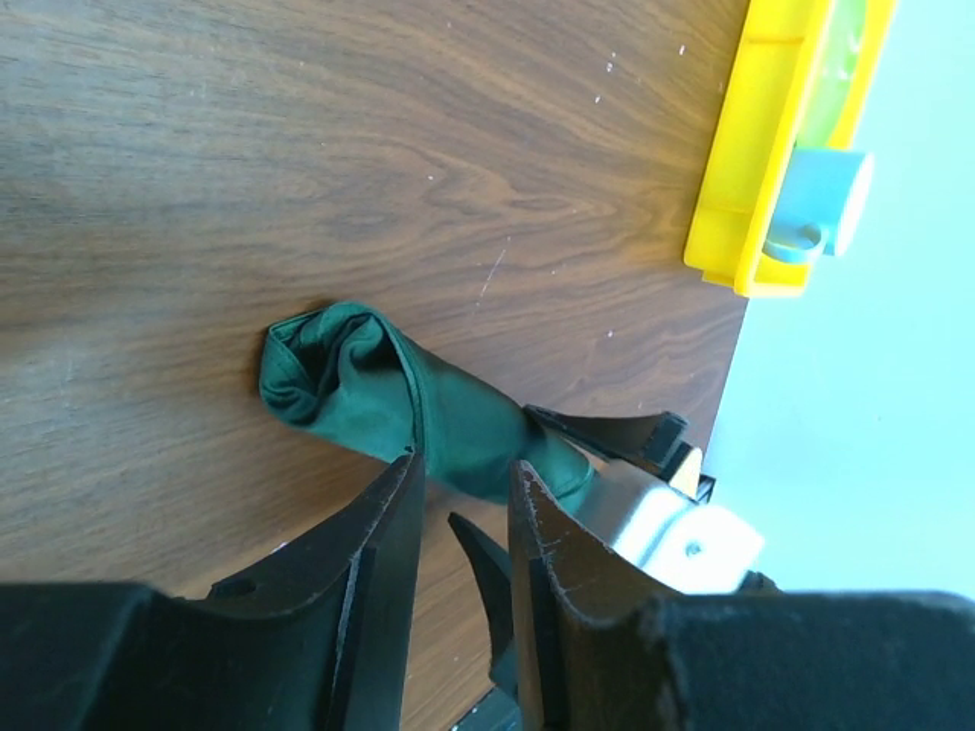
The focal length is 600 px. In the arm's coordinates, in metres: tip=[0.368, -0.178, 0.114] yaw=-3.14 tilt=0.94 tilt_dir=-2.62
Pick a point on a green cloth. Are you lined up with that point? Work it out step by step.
Green cloth: at (346, 379)
Spot straight below the gripper: (246, 360)
Offset right in the picture ≈ 0.020 m
Offset up in the picture ≈ -0.006 m
Picture right, in the arm's axes = (cos(yaw), sin(yaw)) = (cos(-3.14), sin(-3.14)) = (-1.000, -0.002)
Picture up, in the arm's axes = (-sin(yaw), cos(yaw)) = (0.002, -1.000)
Move = offset right × picture right + offset up × picture up = 0.020 × (-1.000, -0.002) + (-0.006) × (0.002, -1.000) = (-0.020, 0.006) m
New position = tip + move = (0.368, -0.178) + (-0.020, 0.006) = (0.348, -0.172) m
Length of the move = √((-0.020)² + 0.006²) = 0.021 m
Lined up (within 0.02 m)? 0.021 ≥ 0.02, so no
